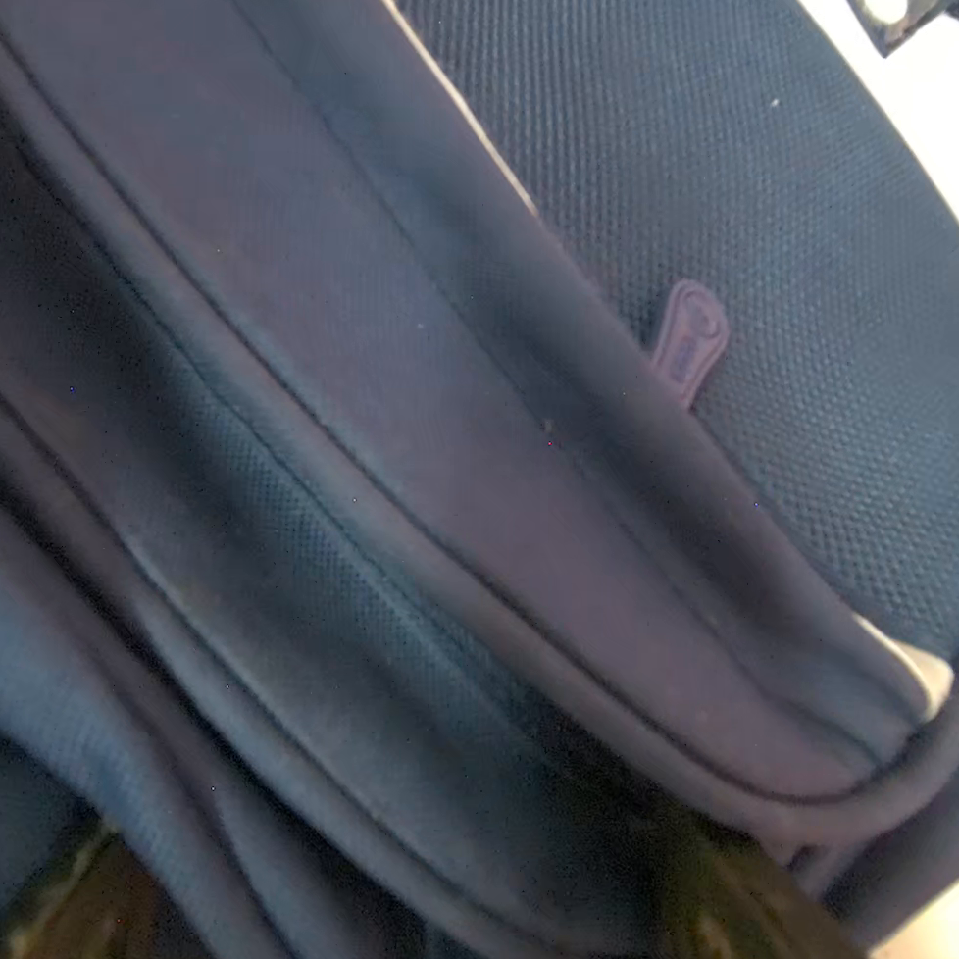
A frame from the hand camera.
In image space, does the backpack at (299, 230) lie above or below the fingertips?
above
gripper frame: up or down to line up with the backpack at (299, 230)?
up
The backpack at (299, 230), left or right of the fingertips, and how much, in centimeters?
1.6cm to the left
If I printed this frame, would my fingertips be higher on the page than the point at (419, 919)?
yes
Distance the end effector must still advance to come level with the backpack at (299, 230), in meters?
0.020m
